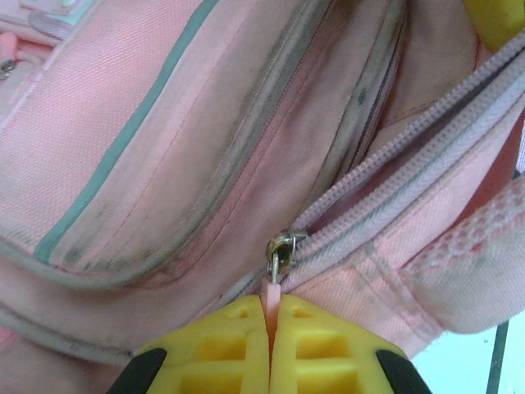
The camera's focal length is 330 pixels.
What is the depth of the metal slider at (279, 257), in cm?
9.1
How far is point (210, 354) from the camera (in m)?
0.072
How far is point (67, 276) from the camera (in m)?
0.129
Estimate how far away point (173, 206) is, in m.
0.134
